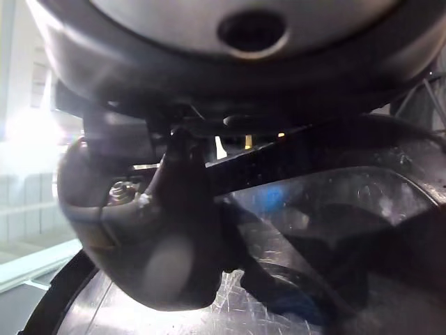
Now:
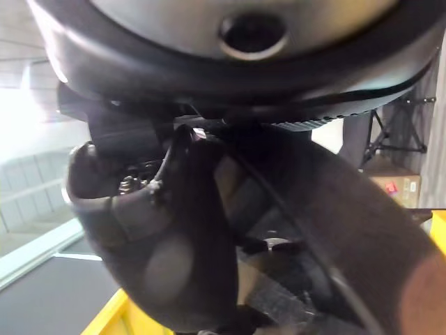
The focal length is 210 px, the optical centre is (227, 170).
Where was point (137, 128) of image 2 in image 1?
moved
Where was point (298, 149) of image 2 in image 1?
moved
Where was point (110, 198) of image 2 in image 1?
moved
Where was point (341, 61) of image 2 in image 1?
on the gripper
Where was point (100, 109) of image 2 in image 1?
on the gripper
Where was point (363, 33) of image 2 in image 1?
on the gripper
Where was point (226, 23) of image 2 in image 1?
moved
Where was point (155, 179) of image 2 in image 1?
moved
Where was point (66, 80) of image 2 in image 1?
on the gripper
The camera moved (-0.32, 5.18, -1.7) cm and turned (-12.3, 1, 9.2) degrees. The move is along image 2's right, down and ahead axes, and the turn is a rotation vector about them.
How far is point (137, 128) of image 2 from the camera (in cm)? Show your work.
In image 1: it moved, so can't triangulate
Estimated depth ≈ 6.5 cm
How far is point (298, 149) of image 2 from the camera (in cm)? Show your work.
In image 1: it moved, so can't triangulate
Estimated depth ≈ 8.1 cm
